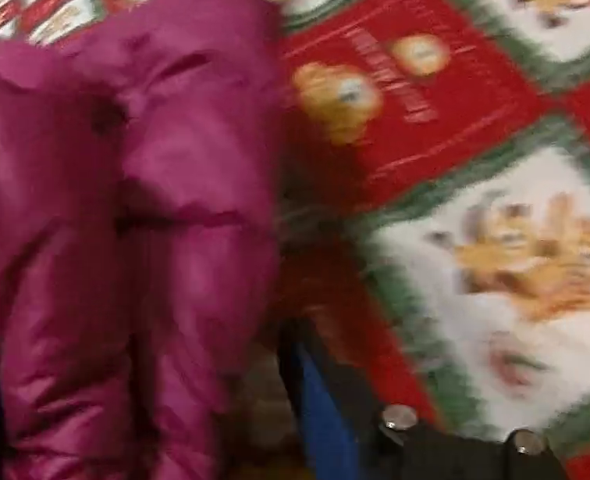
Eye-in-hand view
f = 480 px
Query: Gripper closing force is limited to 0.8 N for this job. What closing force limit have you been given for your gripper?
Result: My gripper's closing force is limited to 0.8 N.
Query: Find the distance between the quilt at pixel (518, 176) and the camera. Report lengths in centimeters. No need to be exact. Say it as you would aloud.
Result: fourteen centimetres
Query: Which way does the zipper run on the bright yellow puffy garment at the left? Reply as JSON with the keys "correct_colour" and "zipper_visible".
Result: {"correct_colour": "magenta", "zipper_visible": false}
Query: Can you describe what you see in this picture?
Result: A puffy garment lies on a patterned fabric with cartoon animal pictures, and part of a gripper shows at the bottom edge.
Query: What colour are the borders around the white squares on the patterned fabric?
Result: Dark green
